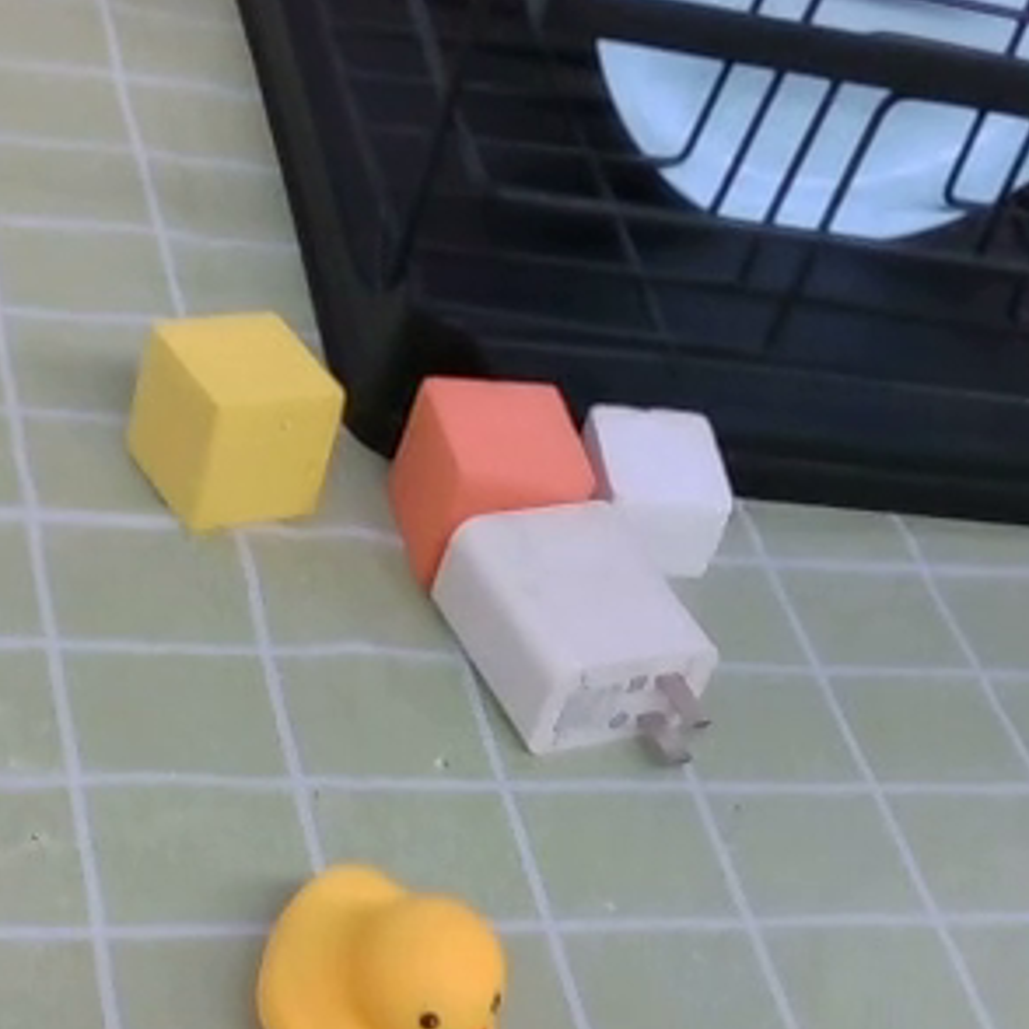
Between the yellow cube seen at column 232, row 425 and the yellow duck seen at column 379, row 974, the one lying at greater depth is the yellow cube.
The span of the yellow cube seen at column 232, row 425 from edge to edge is 5.0 centimetres.
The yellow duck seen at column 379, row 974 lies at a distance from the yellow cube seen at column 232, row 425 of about 15.7 centimetres.
